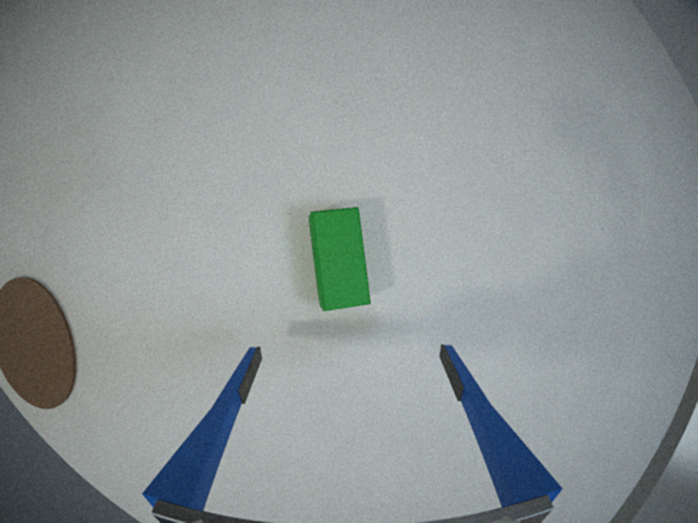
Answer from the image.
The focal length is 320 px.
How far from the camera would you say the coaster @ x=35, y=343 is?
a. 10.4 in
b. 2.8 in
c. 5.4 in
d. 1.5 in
c. 5.4 in
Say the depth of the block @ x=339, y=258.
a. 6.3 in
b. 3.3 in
a. 6.3 in
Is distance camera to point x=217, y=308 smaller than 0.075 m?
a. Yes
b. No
b. No
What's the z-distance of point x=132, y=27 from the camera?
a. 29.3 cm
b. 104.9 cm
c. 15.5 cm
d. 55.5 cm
c. 15.5 cm
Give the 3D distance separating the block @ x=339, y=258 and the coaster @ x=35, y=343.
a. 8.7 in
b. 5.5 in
a. 8.7 in
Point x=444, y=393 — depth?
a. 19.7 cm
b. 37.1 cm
a. 19.7 cm
